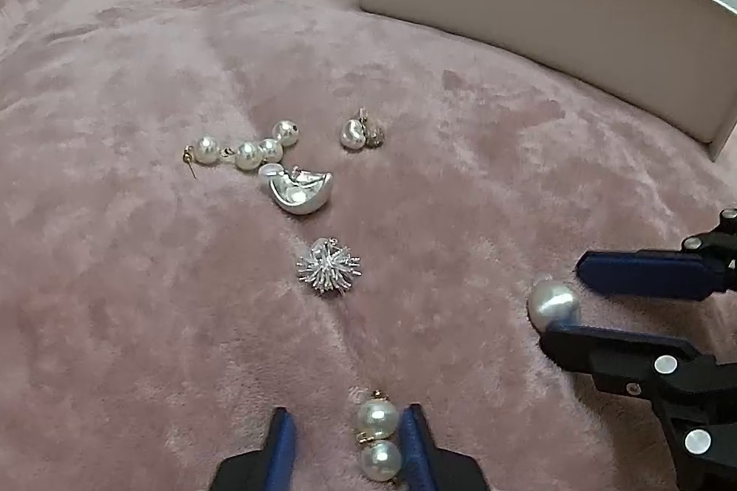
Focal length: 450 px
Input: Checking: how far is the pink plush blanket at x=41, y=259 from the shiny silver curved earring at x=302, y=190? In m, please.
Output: About 0.098 metres apart.
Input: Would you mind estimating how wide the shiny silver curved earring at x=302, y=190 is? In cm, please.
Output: Approximately 2.4 centimetres.
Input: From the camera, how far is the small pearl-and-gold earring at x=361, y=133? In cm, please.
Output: Roughly 18.5 centimetres from the viewpoint.
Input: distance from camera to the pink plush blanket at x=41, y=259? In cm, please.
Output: I'd estimate 12.8 centimetres.
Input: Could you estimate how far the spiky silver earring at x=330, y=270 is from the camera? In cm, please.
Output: Maybe 14.8 centimetres.
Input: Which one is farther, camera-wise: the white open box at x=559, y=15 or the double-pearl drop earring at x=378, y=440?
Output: That would be the white open box.
